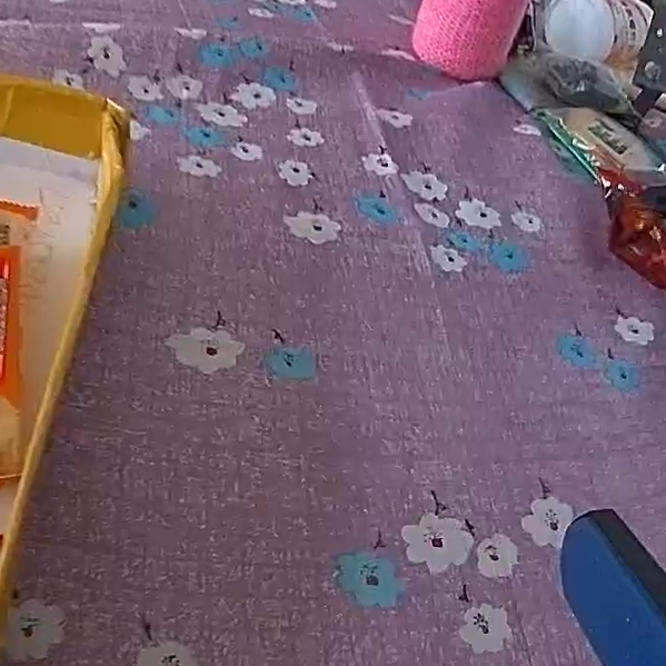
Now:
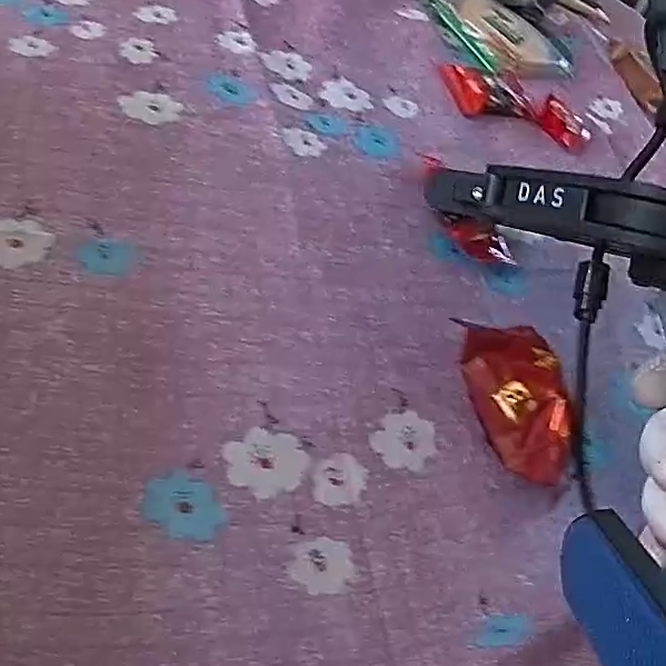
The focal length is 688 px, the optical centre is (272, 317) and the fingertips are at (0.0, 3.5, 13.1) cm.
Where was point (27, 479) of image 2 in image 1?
[234, 557]
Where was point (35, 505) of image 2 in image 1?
[242, 579]
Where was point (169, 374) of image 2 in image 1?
[352, 467]
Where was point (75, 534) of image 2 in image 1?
[278, 603]
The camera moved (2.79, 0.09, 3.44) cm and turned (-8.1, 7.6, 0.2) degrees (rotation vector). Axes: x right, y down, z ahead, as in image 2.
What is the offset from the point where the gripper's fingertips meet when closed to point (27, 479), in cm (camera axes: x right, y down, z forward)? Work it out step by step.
In image 1: (234, 557)
Lens distortion: too large to triangulate
Estimated depth ≈ 17.2 cm
Right of the camera ≈ -6.5 cm
Down from the camera ≈ 4.3 cm
From the fingertips = (right, down, depth) - fingertips = (-6.5, 4.3, 17.2) - (0.0, 3.5, 13.1) = (-6.5, 0.8, 4.1) cm
Is that point where the fingertips would close? no
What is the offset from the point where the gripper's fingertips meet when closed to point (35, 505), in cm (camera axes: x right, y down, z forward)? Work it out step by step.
In image 1: (242, 579)
Lens distortion: too large to triangulate
Estimated depth ≈ 16.9 cm
Right of the camera ≈ -6.2 cm
Down from the camera ≈ 4.9 cm
From the fingertips = (right, down, depth) - fingertips = (-6.2, 4.9, 16.9) - (0.0, 3.5, 13.1) = (-6.2, 1.4, 3.8) cm
Is that point where the fingertips would close? no
